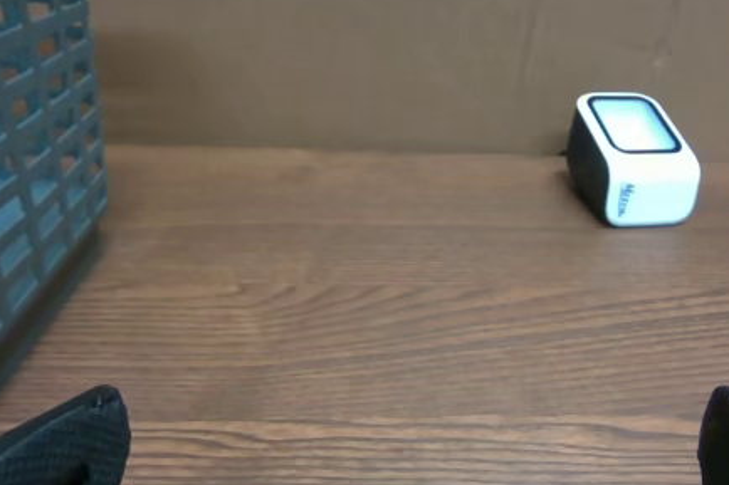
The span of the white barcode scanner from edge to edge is 12 cm.
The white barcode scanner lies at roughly 47 cm from the camera.
